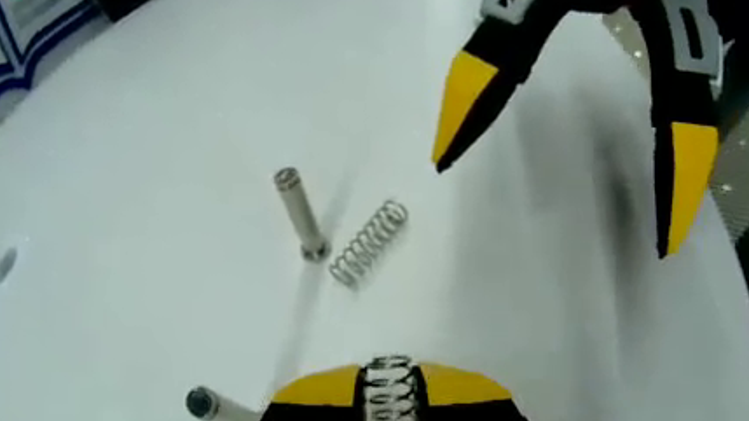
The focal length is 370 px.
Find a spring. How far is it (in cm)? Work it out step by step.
Pixel: (362, 252)
Edge pixels: (338, 281), (399, 204)
Size in the image = √((399 − 338)² + (281 − 204)²) = 98 px
True size ≈ 5.4 cm
Depth = focal length × true size ÷ size in the image = 370 × 5.4 ÷ 98 = 20.4 cm
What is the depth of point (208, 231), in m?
0.220
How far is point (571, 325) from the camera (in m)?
0.154
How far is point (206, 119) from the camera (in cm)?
31.3
